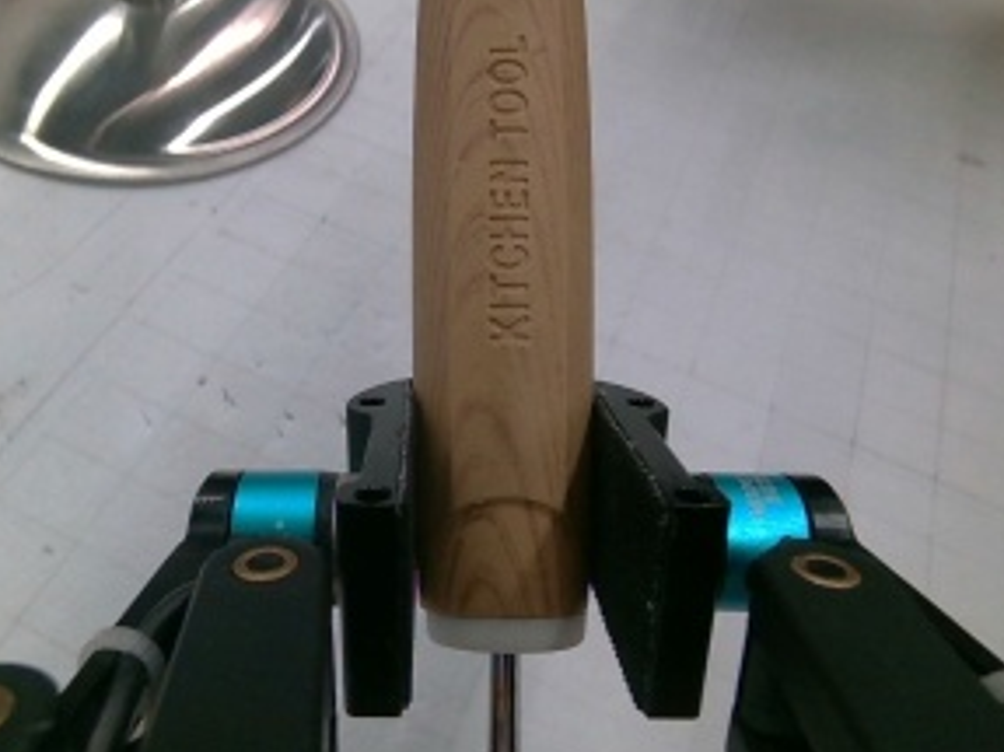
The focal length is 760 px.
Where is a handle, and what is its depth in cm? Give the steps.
Location: (502, 225)
Edge pixels: (414, 320), (589, 320)
Span in pixels = 589 - 414 = 175 px
True span ~ 2.2 cm
Depth = focal length * true span / span in pixels = 760 * 2.2 / 175 = 9.6 cm
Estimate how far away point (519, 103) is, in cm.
9.3
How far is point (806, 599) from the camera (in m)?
0.066
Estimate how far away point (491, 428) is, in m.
0.093
